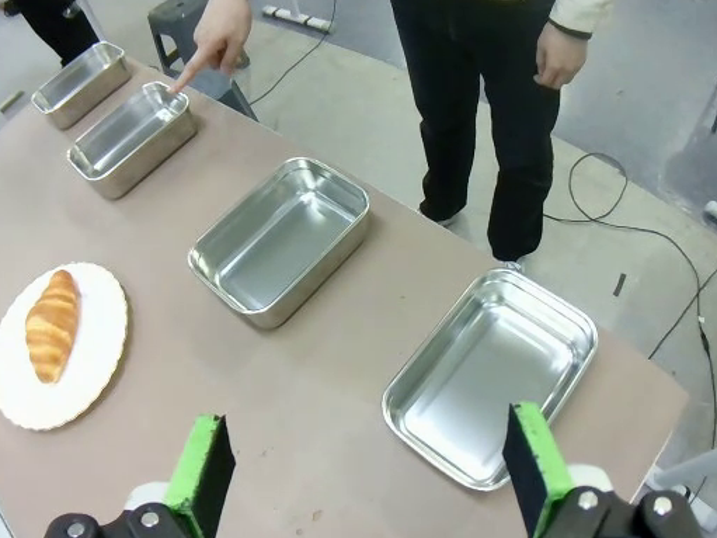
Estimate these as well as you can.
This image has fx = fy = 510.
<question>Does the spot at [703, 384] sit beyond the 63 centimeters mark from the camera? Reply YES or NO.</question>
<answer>YES</answer>
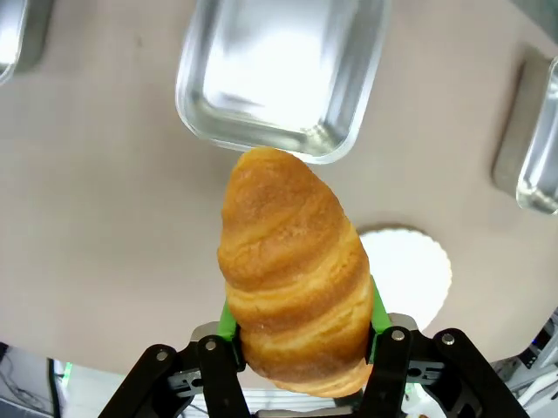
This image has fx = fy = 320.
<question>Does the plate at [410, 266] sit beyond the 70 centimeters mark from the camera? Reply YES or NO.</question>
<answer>NO</answer>
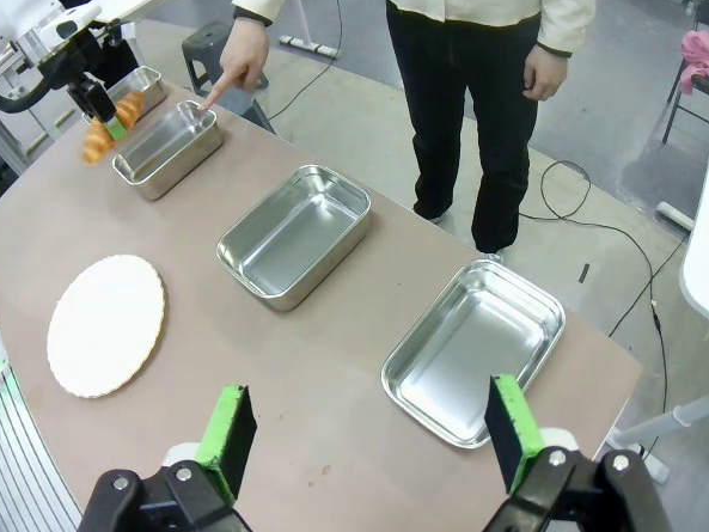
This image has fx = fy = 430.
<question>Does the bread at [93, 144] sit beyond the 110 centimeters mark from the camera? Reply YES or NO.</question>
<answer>NO</answer>
